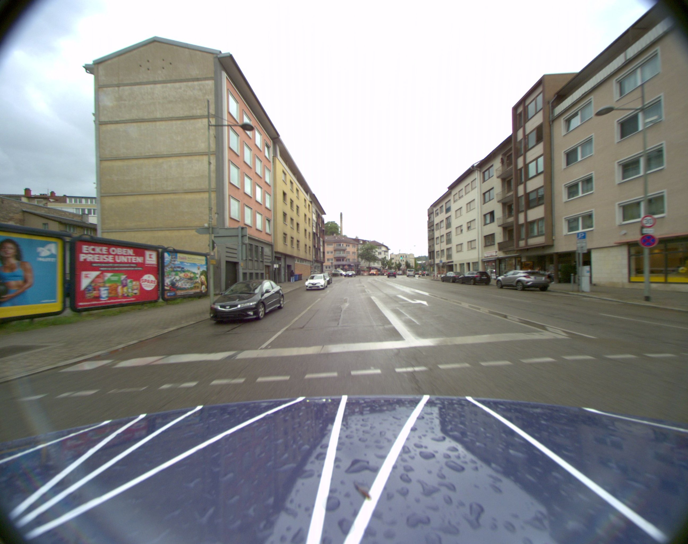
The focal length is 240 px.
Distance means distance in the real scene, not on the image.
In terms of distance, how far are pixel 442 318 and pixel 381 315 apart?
209cm

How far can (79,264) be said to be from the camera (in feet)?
29.6

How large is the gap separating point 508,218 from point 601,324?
26.2 metres

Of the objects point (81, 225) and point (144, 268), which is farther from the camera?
point (81, 225)

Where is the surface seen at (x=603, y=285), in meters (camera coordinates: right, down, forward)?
(18.77, 0.78, 17.52)

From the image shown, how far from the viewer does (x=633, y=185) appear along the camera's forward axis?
1544cm

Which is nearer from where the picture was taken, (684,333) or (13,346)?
(684,333)

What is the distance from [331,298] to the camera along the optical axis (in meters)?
15.7

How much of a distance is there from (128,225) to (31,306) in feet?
45.1

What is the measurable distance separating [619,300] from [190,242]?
2626cm

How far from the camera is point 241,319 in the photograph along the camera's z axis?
8.22m

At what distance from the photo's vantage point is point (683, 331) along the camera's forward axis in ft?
20.3

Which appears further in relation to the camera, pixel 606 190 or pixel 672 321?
pixel 606 190

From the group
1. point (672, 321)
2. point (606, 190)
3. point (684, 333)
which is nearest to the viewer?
point (684, 333)

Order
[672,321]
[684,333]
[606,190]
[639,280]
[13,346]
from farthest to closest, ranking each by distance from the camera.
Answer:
1. [606,190]
2. [639,280]
3. [672,321]
4. [13,346]
5. [684,333]

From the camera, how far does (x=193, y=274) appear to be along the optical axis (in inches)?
591

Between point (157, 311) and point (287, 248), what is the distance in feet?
70.6

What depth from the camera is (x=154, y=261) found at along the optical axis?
40.2 feet

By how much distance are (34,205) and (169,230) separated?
35.8 metres

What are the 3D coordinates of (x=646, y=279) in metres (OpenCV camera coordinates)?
(18.52, 0.28, 14.88)

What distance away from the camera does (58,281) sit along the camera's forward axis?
840 centimetres

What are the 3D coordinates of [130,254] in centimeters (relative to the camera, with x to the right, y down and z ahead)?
(-976, -91, 1096)

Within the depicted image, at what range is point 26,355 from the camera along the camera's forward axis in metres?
5.60
